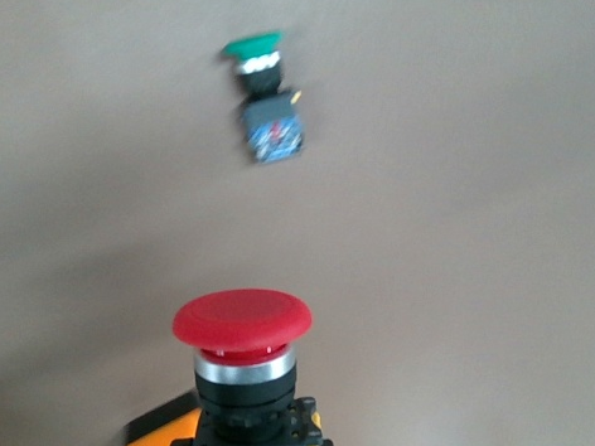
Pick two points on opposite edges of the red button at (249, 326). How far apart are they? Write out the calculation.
Physical span ≈ 3.9 cm
Edge pixels: (173, 326), (310, 326)
Apparent span = 310 - 173 = 137 px
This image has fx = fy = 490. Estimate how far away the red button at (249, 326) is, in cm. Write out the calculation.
Depth = focal length × physical span / apparent span = 490 × 3.9 / 137 = 13.9 cm
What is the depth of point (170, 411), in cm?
42.0
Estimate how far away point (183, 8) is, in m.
0.308
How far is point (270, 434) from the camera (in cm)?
14.0
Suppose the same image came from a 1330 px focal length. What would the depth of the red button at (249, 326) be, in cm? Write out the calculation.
Depth = focal length × physical span / apparent span = 1330 × 3.9 / 137 = 37.9 cm
